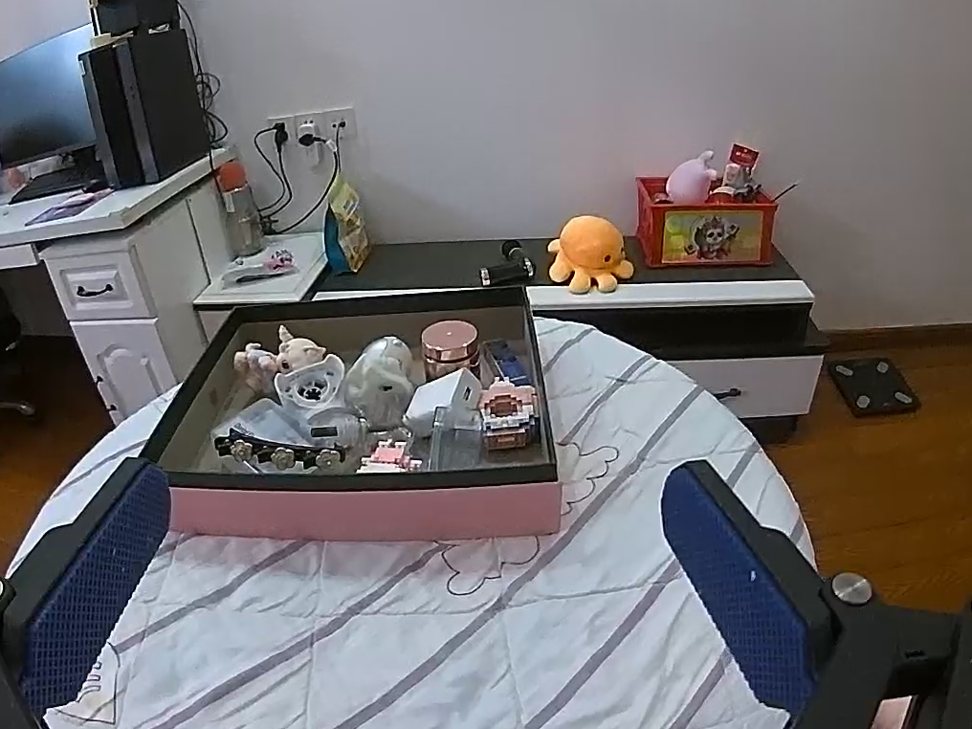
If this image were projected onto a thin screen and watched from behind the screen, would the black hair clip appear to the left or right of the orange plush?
Right.
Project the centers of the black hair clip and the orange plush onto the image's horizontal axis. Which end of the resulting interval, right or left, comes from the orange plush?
Right.
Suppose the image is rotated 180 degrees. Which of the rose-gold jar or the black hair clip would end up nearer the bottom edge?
The rose-gold jar.
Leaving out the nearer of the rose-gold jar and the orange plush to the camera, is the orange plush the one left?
Yes.
